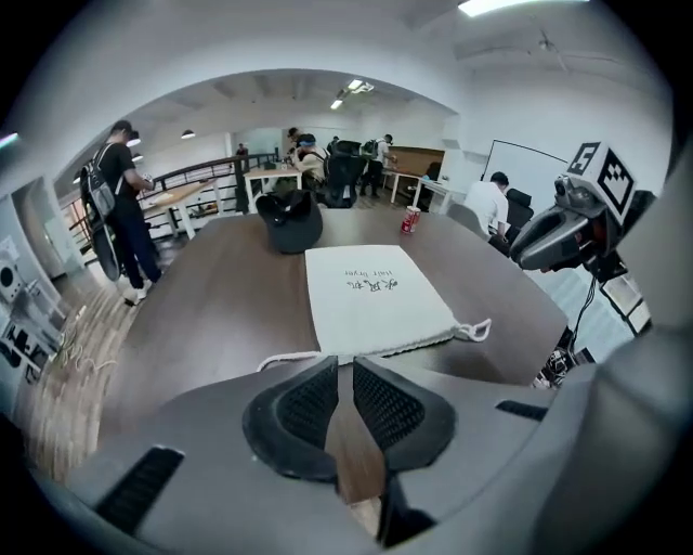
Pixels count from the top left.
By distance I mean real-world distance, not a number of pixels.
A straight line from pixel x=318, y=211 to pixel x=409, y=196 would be 435 cm long.
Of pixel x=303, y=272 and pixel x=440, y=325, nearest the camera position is pixel x=440, y=325.
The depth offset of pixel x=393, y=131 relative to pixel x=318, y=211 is 338 cm.
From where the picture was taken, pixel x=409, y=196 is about 390 cm away.
